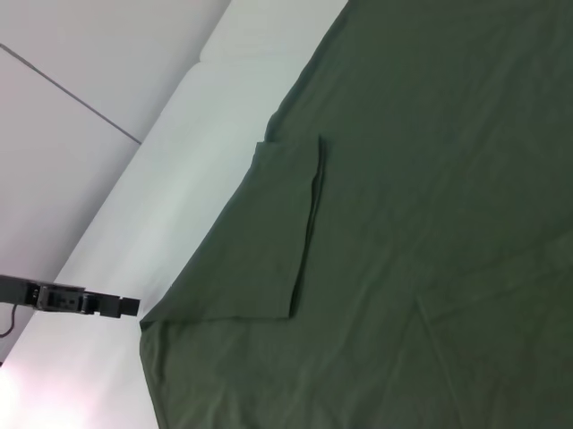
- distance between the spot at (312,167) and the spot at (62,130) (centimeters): 47
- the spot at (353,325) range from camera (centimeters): 38
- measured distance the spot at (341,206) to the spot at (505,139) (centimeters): 14
